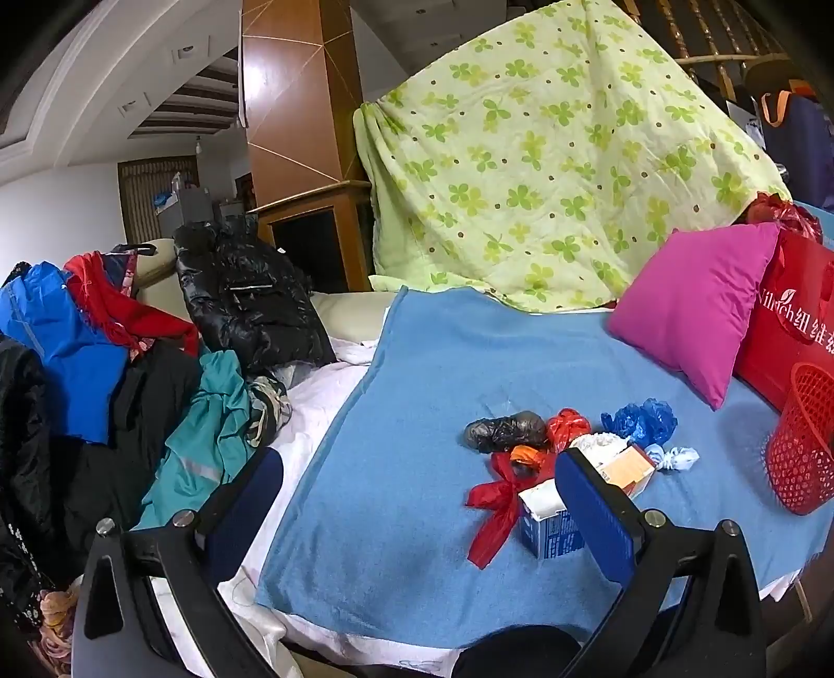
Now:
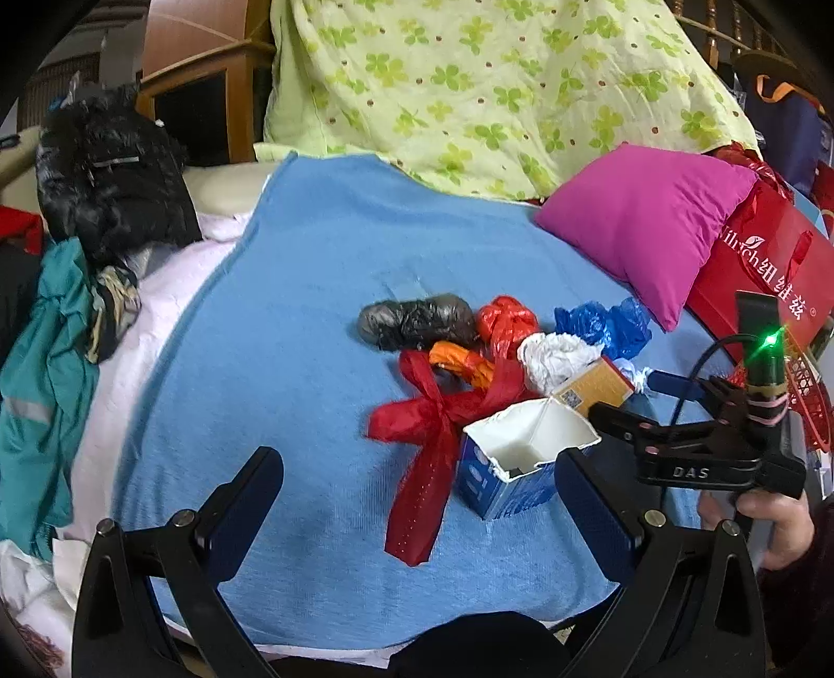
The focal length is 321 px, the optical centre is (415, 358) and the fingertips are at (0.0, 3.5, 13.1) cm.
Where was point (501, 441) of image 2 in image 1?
[546, 505]
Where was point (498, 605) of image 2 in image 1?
[539, 618]
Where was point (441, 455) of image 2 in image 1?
[509, 514]
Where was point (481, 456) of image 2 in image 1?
[528, 508]
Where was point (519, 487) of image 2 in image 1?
[554, 527]
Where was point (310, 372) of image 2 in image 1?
[430, 466]
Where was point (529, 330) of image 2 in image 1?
[581, 432]
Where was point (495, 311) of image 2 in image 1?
[559, 420]
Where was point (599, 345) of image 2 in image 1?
[630, 437]
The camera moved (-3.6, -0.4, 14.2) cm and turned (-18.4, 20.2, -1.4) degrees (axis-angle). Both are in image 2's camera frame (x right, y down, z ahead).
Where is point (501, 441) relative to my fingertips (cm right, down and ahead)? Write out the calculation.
Same point in image 1: (546, 505)
Lens distortion: too large to triangulate
Depth by eye ≈ 17.2 cm
Right of the camera ≈ 4.8 cm
Down from the camera ≈ 4.7 cm
Offset = (right, down, depth) − fingertips = (4.8, 4.7, 17.2) − (0.0, 3.5, 13.1) = (4.8, 1.2, 4.1) cm
Between the fingers? no
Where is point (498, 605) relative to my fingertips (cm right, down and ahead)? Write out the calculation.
Same point in image 1: (539, 618)
Lens distortion: too large to triangulate
Depth by eye ≈ 16.3 cm
Right of the camera ≈ 5.6 cm
Down from the camera ≈ 16.7 cm
Offset = (right, down, depth) − fingertips = (5.6, 16.7, 16.3) − (0.0, 3.5, 13.1) = (5.6, 13.2, 3.2) cm
Between the fingers? no
